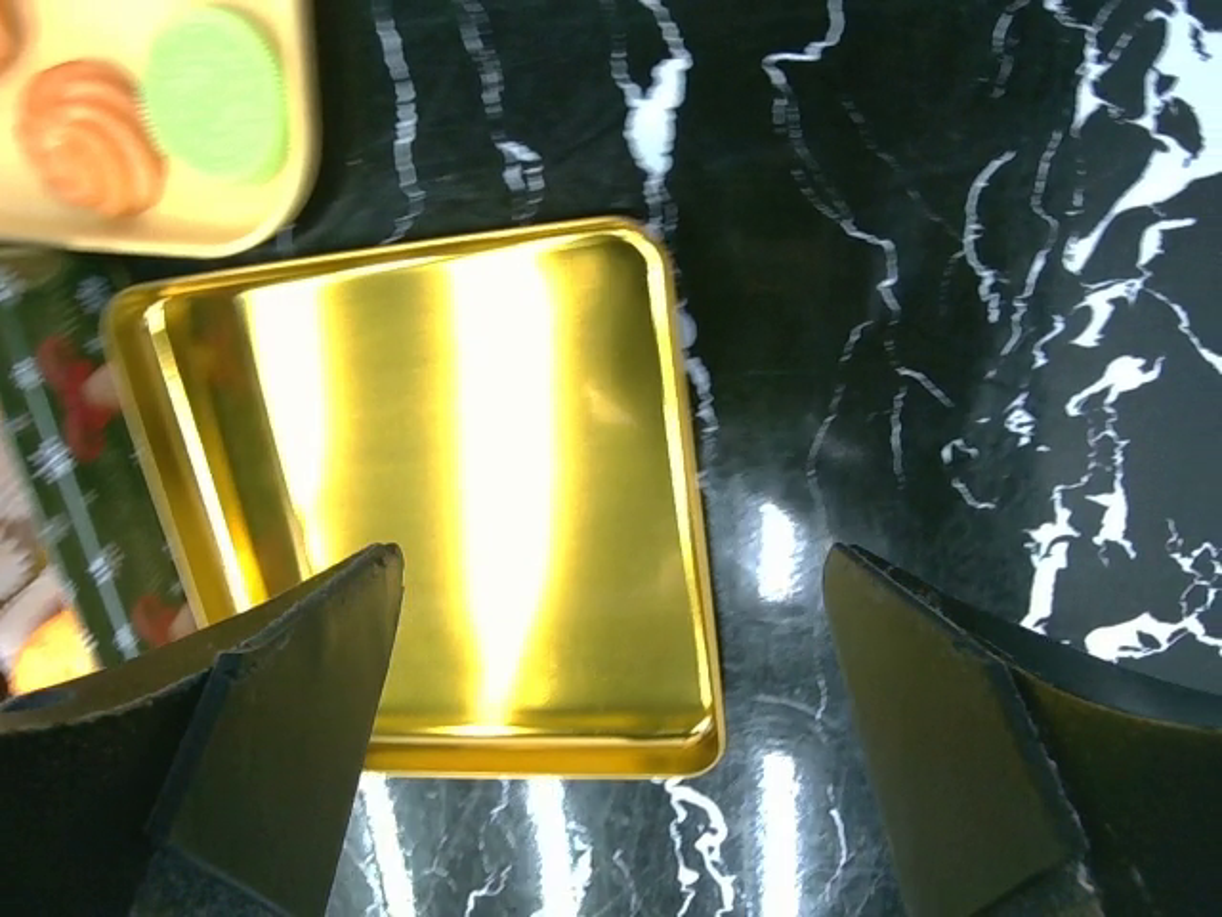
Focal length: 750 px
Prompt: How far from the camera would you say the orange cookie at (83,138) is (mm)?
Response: Depth: 203 millimeters.

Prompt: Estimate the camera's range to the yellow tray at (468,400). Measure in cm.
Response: 22.6 centimeters or so.

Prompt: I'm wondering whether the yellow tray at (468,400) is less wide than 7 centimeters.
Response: no

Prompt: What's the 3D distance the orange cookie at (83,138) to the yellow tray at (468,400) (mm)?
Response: Roughly 126 millimeters.

